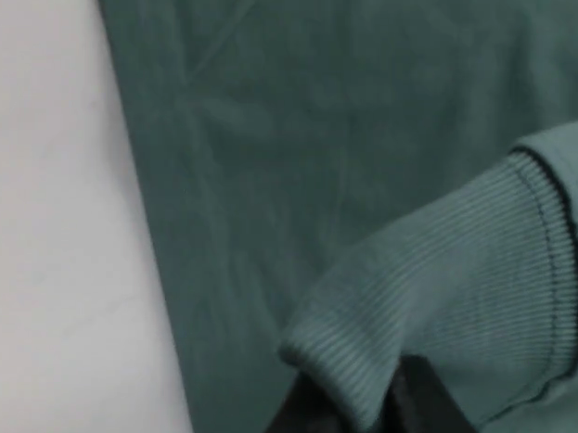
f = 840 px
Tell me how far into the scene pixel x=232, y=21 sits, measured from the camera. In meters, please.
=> 0.303
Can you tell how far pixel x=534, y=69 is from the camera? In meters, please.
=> 0.301
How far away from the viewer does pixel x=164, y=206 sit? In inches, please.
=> 11.9
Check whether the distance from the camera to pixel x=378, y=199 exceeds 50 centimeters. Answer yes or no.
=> no
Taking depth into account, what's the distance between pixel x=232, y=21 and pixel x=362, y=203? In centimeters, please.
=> 8.0
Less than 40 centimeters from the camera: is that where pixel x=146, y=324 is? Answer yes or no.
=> yes
